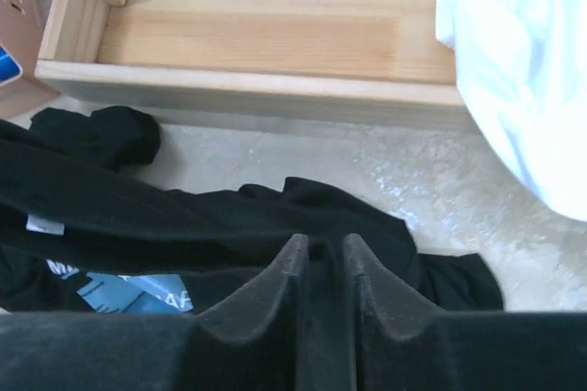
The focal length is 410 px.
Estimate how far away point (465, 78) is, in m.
0.28
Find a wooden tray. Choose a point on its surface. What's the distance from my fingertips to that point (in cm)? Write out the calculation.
Where the fingertips would meet: at (325, 242), depth ~ 15.0 cm
Wooden tray: at (304, 30), depth ~ 36.4 cm
Ahead = object depth - fingertip depth = 36.4 - 15.0 = 21.4 cm
Right of the fingertips ~ -2.0 cm
Down from the fingertips ~ -16.5 cm
Distance = sqrt(ahead**2 + right**2 + down**2) = sqrt(21.4**2 + (-2.0)**2 + (-16.5)**2) = 27.1 cm
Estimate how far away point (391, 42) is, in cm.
35.0
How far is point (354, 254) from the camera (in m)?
0.12
